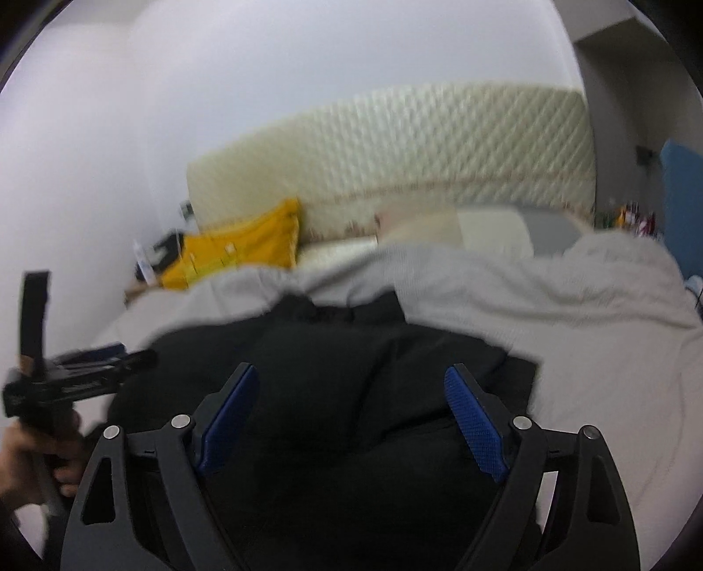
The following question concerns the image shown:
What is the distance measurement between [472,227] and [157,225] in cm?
170.4

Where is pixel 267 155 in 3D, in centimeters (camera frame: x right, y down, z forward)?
(-32.0, -54.1, 92.6)

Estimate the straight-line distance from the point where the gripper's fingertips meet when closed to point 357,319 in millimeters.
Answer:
271

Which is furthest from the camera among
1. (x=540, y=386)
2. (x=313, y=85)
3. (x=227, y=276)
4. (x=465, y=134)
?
(x=313, y=85)

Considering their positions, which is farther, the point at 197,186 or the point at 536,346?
the point at 197,186

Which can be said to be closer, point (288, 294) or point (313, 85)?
point (288, 294)

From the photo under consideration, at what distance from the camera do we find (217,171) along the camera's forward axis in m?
1.00

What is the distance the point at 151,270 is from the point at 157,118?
90.6cm

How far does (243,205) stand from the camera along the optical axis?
1048 mm

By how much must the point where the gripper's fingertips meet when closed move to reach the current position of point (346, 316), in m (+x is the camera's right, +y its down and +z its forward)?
(-0.004, -0.003, 0.284)

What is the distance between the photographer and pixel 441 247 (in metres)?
0.52

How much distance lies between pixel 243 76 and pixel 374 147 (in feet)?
2.36

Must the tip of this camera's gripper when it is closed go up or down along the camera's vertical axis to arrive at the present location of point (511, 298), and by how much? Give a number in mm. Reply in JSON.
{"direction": "up", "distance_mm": 28}

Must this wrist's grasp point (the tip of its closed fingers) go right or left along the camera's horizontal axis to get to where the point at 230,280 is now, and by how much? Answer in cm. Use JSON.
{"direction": "left", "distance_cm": 27.7}

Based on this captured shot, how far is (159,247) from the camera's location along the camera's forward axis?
132.2 centimetres

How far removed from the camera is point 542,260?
42.5cm

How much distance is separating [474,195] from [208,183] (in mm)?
1109

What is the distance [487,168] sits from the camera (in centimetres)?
74.2

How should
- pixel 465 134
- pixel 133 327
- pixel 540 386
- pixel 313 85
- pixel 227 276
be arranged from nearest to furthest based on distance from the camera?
pixel 540 386 → pixel 227 276 → pixel 133 327 → pixel 465 134 → pixel 313 85

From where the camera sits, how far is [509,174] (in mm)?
725

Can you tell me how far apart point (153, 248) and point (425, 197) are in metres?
1.53

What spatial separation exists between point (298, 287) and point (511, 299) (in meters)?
0.39

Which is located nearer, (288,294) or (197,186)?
(288,294)

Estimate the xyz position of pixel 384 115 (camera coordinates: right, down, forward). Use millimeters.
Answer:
(121, -604, 765)

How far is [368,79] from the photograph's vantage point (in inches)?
29.96

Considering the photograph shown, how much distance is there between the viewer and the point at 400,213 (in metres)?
0.79

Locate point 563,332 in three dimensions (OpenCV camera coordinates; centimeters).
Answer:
(32.1, 5.8, 30.9)
